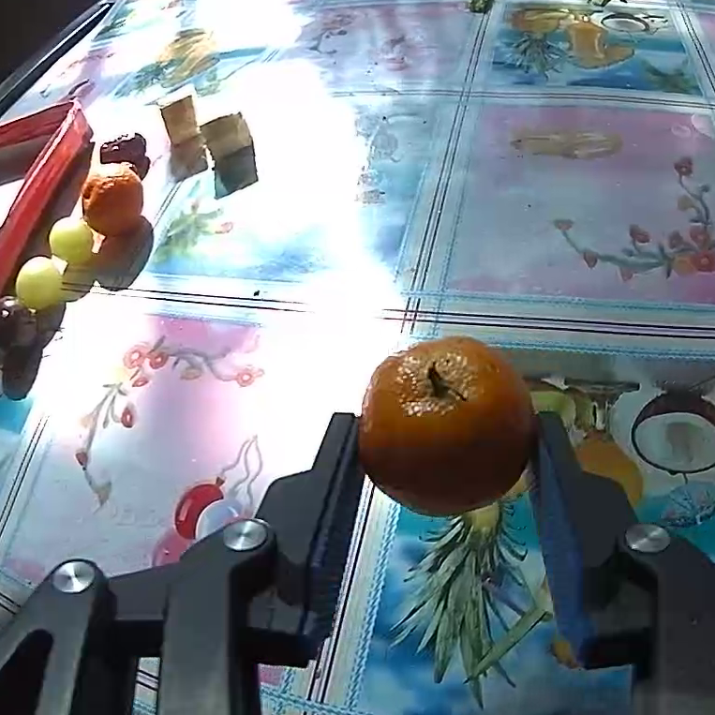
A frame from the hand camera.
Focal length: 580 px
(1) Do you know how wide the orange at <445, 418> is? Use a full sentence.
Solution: In reality, the orange at <445, 418> is 33 mm wide.
